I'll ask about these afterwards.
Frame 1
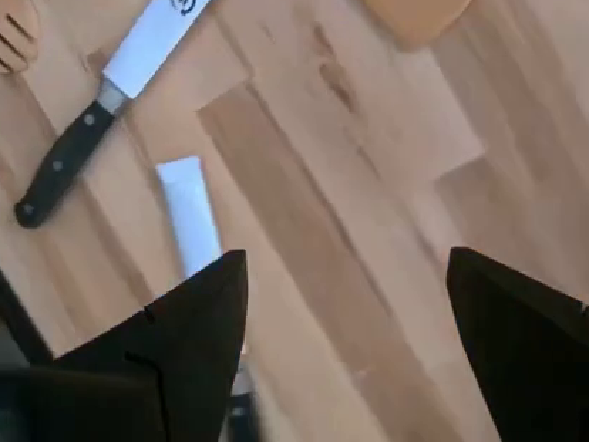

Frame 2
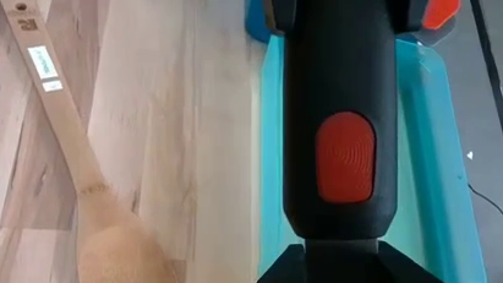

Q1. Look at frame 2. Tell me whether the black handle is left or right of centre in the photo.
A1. right

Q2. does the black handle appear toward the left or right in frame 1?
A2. left

